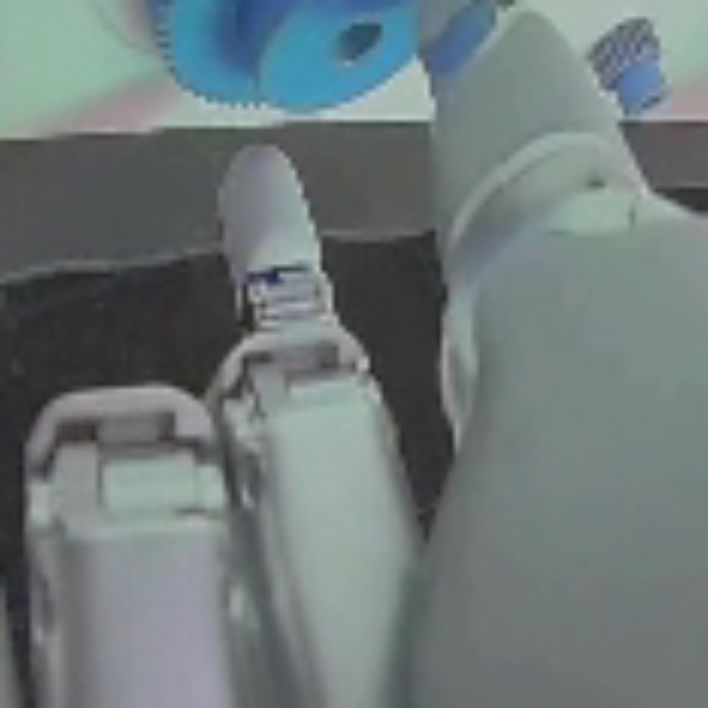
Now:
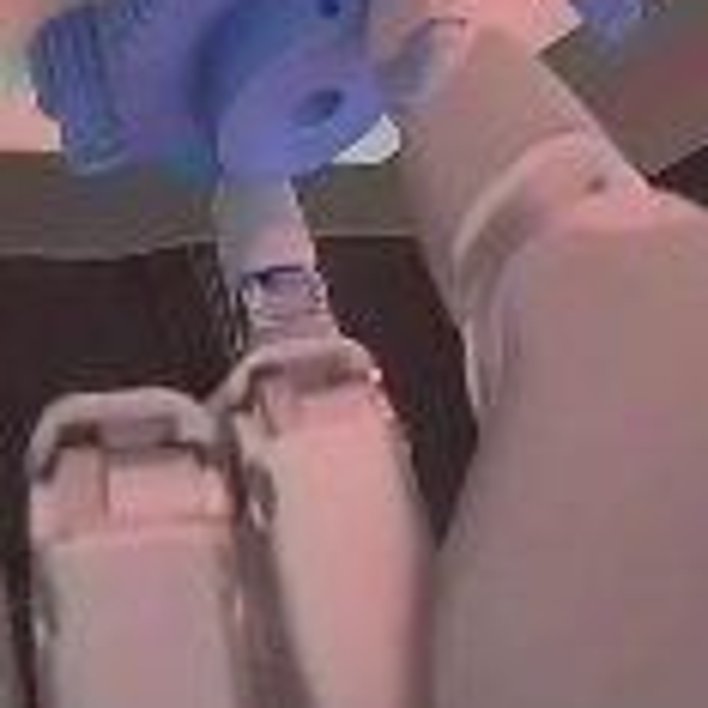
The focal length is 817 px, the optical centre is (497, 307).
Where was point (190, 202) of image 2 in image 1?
hidden
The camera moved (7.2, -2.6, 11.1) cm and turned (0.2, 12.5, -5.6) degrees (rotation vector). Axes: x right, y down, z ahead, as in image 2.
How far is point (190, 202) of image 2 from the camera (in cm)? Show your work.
Match in image 1: hidden, so can't triangulate
Depth ≈ 25.1 cm
